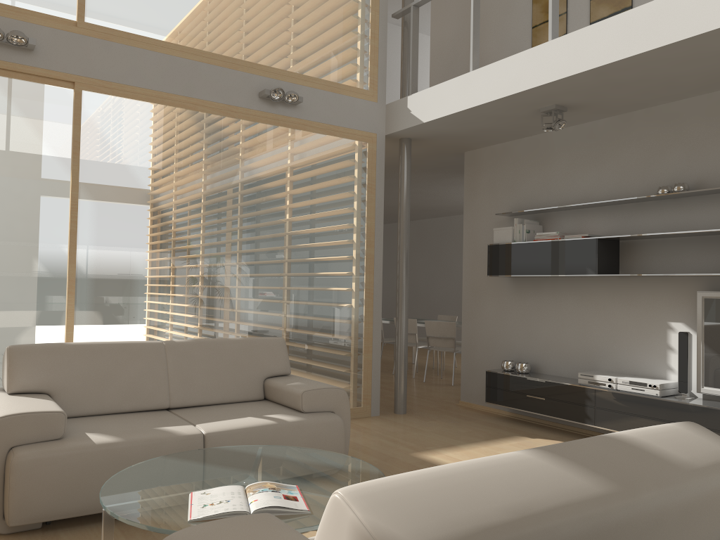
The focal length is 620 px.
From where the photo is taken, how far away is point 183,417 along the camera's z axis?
3.71 metres

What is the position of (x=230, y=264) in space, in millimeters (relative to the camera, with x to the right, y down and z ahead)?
(-1067, -43, 5128)

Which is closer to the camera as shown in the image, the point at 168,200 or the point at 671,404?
the point at 671,404

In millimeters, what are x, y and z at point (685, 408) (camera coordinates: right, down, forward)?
(2271, 965, 4354)

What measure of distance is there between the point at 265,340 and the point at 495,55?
3.92 meters

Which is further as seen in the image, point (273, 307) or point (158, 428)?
point (273, 307)

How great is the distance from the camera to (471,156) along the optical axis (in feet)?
21.7

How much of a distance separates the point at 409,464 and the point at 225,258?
7.19 feet

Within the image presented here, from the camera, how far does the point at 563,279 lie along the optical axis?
559 cm

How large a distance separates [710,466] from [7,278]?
14.0ft

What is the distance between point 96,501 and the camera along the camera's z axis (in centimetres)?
305

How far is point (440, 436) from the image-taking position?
202 inches

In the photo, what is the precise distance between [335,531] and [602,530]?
0.55 meters

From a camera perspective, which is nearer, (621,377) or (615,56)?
(615,56)

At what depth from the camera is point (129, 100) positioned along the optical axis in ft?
15.4

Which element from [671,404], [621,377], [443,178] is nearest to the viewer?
[671,404]

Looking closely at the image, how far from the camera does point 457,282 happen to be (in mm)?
12209

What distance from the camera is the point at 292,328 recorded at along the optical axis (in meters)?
5.44

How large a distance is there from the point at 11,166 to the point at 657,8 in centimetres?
431

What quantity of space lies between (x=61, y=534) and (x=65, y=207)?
2355 millimetres

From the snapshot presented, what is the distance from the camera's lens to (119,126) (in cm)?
465

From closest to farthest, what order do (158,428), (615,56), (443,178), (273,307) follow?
(158,428) < (615,56) < (273,307) < (443,178)

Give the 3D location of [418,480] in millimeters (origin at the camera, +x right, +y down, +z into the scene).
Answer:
(111, 402, 1190)
